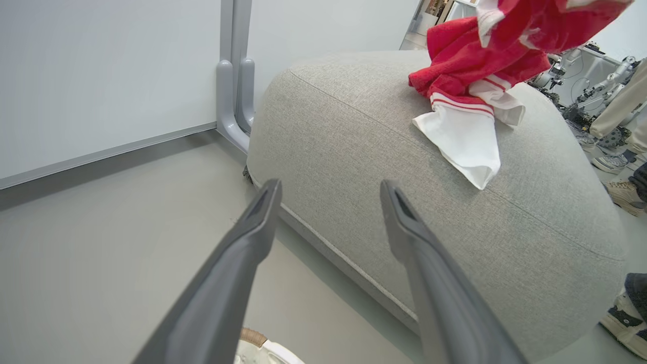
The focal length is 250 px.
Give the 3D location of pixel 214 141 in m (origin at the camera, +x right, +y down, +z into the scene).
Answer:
(-0.311, -0.090, 0.695)

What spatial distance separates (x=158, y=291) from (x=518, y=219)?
505 millimetres

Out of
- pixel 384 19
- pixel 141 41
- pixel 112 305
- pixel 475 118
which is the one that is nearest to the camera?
pixel 475 118

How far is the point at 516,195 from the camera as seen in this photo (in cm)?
26.2

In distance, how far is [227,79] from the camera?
57.7 cm

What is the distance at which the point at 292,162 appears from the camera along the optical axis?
38.0cm

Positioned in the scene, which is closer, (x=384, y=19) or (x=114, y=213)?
(x=114, y=213)

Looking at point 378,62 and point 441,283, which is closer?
point 441,283

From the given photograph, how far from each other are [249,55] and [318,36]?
25.6 centimetres

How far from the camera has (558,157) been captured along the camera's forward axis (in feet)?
1.052

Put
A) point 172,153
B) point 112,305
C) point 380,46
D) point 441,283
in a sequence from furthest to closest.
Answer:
point 380,46 → point 172,153 → point 112,305 → point 441,283

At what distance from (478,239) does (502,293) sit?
2.66 inches

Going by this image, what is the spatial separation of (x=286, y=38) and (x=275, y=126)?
1.346ft

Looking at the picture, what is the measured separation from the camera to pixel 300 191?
0.391 metres

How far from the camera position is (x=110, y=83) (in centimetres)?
41.3

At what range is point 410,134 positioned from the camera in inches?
11.92

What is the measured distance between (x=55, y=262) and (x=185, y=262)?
0.194 meters

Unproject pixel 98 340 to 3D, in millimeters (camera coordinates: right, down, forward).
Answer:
(-308, 228, 314)

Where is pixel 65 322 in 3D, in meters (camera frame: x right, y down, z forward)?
(-0.359, 0.208, 0.315)

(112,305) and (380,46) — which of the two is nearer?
(112,305)

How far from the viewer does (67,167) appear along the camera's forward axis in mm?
429

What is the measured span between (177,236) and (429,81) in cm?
49.8

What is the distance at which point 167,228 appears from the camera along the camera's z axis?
0.466 metres
